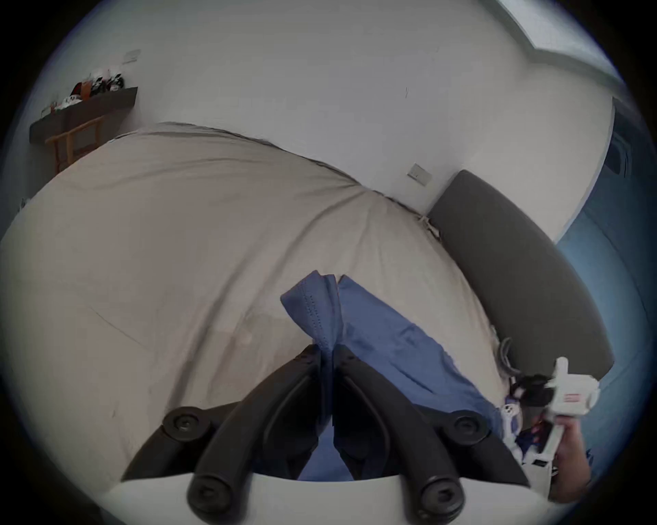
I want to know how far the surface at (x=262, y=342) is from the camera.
10.5 inches
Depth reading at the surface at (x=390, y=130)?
36.8 inches
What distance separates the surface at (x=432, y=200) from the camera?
50.8 inches
